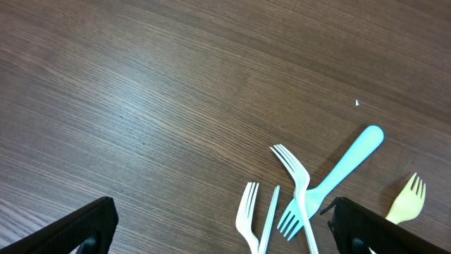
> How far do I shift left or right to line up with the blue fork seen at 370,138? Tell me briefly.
Something like 159 millimeters right.
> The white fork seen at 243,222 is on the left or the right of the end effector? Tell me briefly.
Easy: right.
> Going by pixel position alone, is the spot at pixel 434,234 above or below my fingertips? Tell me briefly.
The spot at pixel 434,234 appears below the fingertips in the photo.
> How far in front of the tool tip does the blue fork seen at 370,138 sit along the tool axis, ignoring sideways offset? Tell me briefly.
Roughly 148 millimeters ahead of the tips.
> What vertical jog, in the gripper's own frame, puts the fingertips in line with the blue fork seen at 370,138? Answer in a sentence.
In the gripper frame, the vertical correction needed to align with the blue fork seen at 370,138 is 48 millimeters down.
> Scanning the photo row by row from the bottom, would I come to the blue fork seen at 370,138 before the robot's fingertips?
No.
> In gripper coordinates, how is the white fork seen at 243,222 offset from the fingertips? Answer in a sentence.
The gripper should go 18 millimeters right, 111 millimeters down and 90 millimeters forward.
